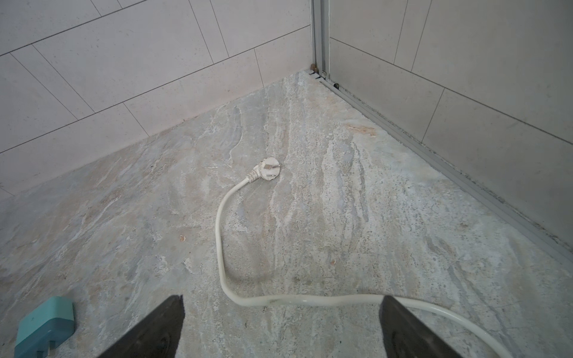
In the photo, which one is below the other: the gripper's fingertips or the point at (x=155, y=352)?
The point at (x=155, y=352)
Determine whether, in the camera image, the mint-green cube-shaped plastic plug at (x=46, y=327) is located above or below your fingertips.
Below
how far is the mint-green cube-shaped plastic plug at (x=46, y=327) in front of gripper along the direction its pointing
7.4 centimeters
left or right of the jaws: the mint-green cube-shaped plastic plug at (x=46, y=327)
Left
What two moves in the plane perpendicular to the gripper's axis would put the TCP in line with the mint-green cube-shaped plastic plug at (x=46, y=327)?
Left 24.9 centimeters / down 13.3 centimeters
